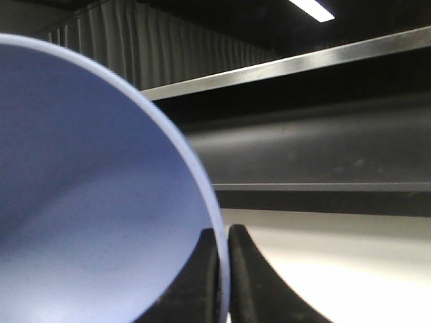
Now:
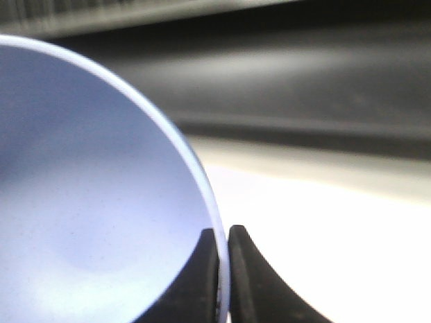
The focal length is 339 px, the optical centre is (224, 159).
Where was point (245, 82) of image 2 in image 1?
[252, 152]
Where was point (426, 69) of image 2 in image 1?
[419, 133]
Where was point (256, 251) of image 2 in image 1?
on the gripper
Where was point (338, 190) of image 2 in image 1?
[350, 260]
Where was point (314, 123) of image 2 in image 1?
[319, 184]
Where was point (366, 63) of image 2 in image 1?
[363, 130]
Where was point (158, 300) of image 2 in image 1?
on the gripper
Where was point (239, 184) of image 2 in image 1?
hidden
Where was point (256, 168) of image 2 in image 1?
[265, 240]
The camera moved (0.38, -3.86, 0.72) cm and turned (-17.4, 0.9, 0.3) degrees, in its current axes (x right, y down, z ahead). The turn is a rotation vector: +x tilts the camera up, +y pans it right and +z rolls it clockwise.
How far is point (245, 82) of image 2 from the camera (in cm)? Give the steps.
In image 1: (252, 152)
Lens distortion: small
Without the rotation = (252, 152) rotated by (17.4, -0.9, -0.3) degrees = (248, 45)
Disparity in y = 45 − 82 = -37 px
Pixels from centre = 45 − 159 = -114 px
Depth = (focal length × move down − pixels from centre × move ahead) ÷ disparity = (339 × (-3.86) − (-114) × 0.72) ÷ (-37) = (-1308.54 − (-82.08)) ÷ (-37) = -1226.46 ÷ (-37) = 33.1 cm
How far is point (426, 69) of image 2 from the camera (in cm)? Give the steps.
In image 1: (419, 133)
Lens distortion: small
Without the rotation = (419, 133) rotated by (17.4, -0.9, -0.3) degrees = (426, 23)
Disparity in y = 23 − 69 = -46 px
Pixels from centre = 23 − 159 = -136 px
Depth = (focal length × move down − pixels from centre × move ahead) ÷ disparity = (339 × (-3.86) − (-136) × 0.72) ÷ (-46) = (-1308.54 − (-97.92)) ÷ (-46) = -1210.62 ÷ (-46) = 26.3 cm
